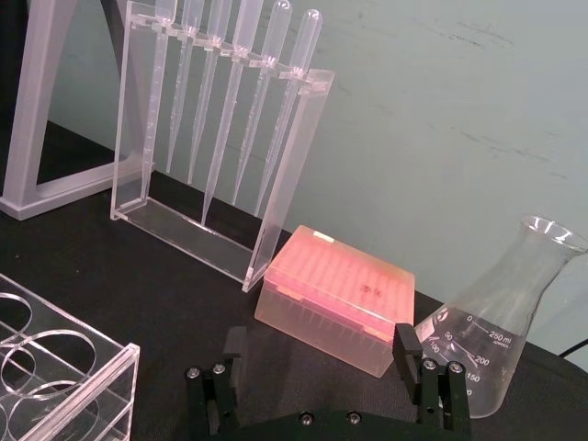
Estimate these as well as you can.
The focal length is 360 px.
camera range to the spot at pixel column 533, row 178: 22.8 inches.
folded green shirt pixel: No folded green shirt visible.
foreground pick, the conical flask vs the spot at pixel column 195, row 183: The conical flask.
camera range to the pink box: 10.3 inches.
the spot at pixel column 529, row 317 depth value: 9.5 inches.
